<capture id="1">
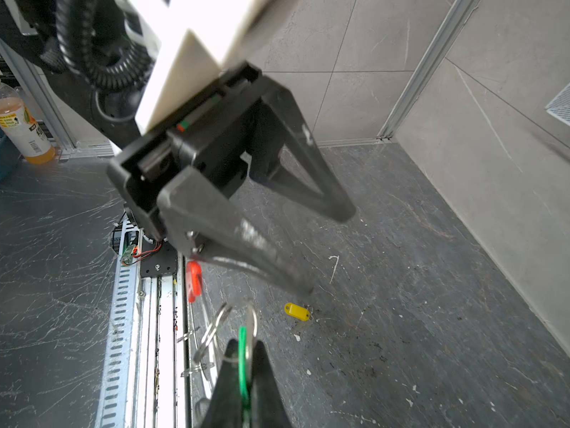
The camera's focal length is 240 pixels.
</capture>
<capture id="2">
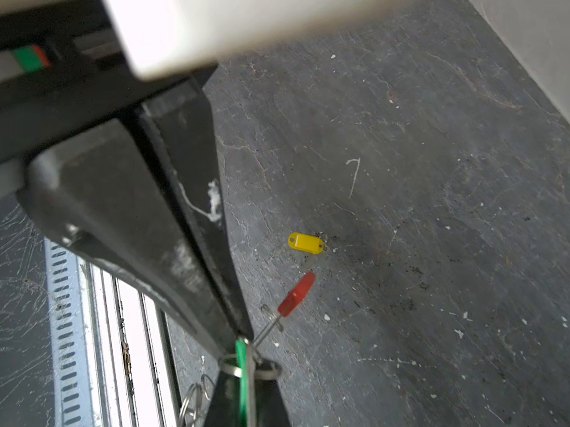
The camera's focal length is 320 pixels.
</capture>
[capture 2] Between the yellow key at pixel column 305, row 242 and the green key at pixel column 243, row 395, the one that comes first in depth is the green key.
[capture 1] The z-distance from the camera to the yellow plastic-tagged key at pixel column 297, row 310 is 46.9 centimeters.
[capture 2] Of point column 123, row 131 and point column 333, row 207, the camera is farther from point column 333, row 207.
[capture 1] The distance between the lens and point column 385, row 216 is 66.9 centimeters.
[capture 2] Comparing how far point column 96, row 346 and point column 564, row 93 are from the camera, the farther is point column 564, row 93.
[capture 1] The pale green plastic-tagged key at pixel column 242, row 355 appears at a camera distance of 7.7 centimeters.
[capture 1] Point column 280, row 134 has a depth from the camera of 13.6 centimeters.
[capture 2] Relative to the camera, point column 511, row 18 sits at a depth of 64.6 centimeters.
